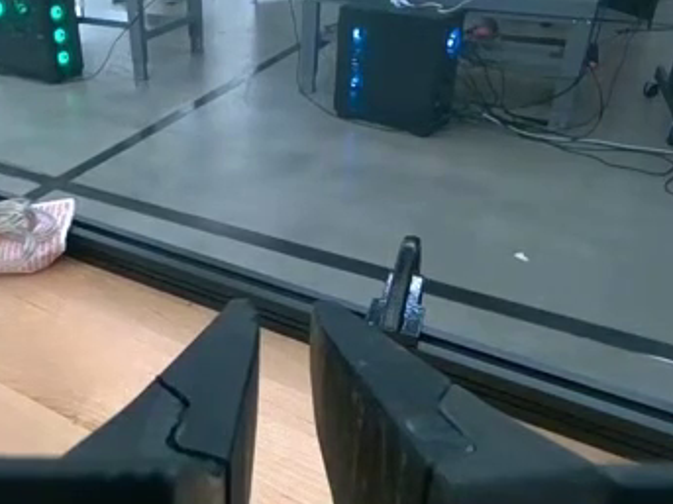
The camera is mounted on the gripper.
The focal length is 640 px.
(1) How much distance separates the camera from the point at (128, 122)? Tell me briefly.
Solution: I'd estimate 2.46 metres.
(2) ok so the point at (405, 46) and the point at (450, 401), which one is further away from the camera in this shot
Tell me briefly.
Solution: Probably the point at (405, 46).
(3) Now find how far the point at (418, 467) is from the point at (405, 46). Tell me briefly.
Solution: It comes to 2.48 metres.
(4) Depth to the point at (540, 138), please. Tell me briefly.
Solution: Maybe 2.53 metres.
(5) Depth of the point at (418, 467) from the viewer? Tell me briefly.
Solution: About 0.06 metres.
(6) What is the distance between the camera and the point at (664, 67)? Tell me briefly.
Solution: Roughly 3.16 metres from the viewpoint.
